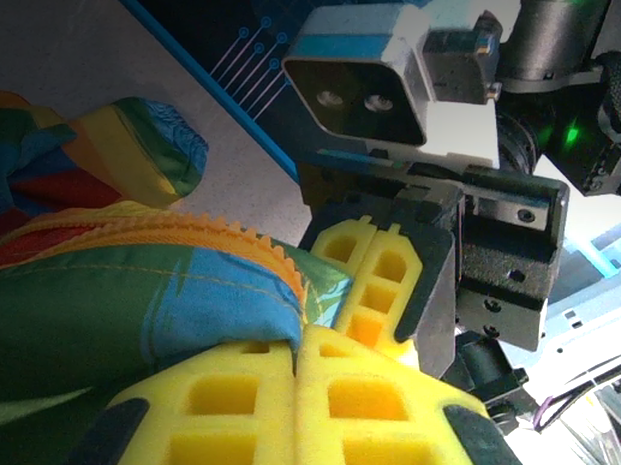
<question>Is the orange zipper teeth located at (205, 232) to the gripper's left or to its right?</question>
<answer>Left.</answer>
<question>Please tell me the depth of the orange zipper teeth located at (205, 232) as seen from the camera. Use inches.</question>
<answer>About 3.7 inches.</answer>
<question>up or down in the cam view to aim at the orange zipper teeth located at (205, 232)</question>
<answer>Up.</answer>
